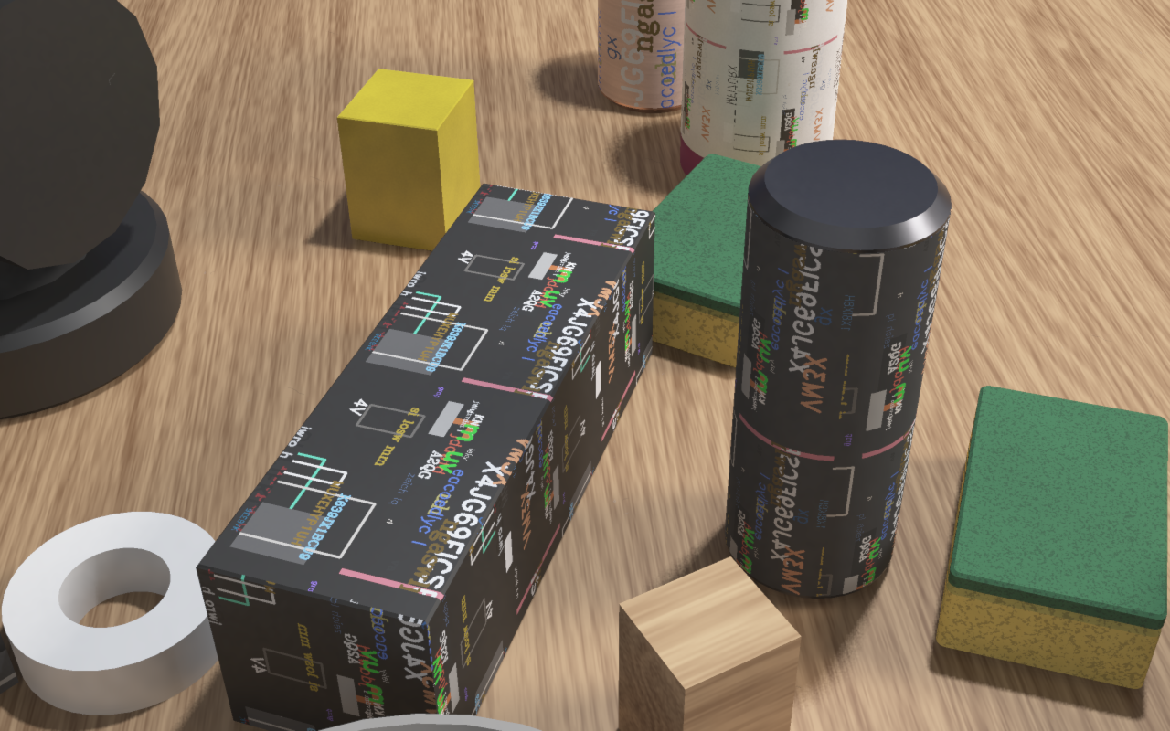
Question: Guess how far the block near (706, 656) is from the lens.
Answer: 363 mm

Question: How much distance separates the camera from the can near (830, 361)?
Answer: 385 mm

Question: Q: distance between the can near (830, 361) and the block near (706, 656)?
Answer: 84 mm

Question: Work out how far pixel (488, 397) is from the camera's viewpoint.
Answer: 424 mm

Question: What's the distance from my viewpoint to pixel (1167, 255)?
Answer: 592 mm

